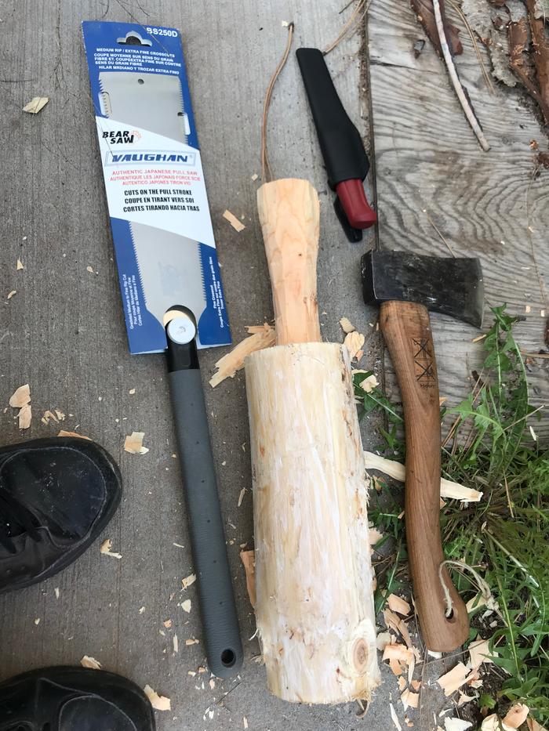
How far off is the wood chip at pixel (401,476) from whoever took this picture? Estimated at 76.8 cm.
How far off is the spot at (115,471) from whoever took this picture? Estimated at 73.2 cm.
How far off is the hatchet from whoever took this picture? Estimated at 74.4 cm.
